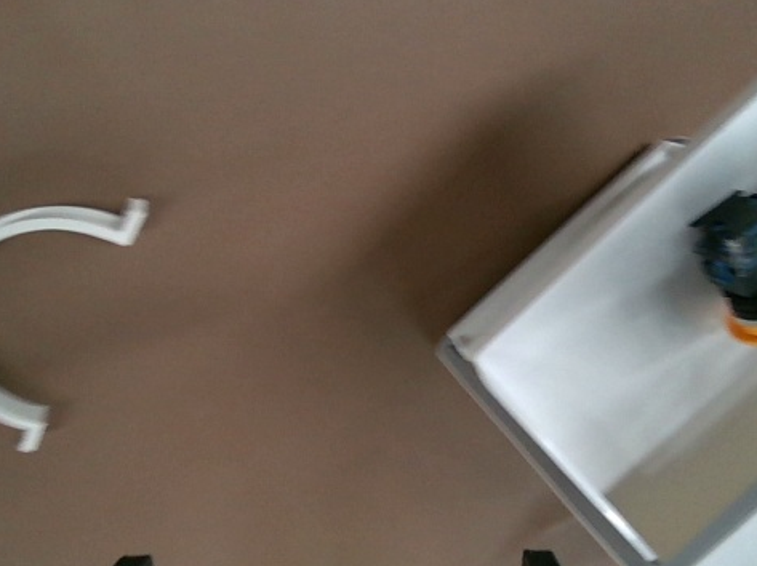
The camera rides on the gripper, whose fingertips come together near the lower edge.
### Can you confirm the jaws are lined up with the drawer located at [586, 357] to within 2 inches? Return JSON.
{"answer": false}

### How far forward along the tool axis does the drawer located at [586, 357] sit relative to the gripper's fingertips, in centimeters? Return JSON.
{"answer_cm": 17.9}

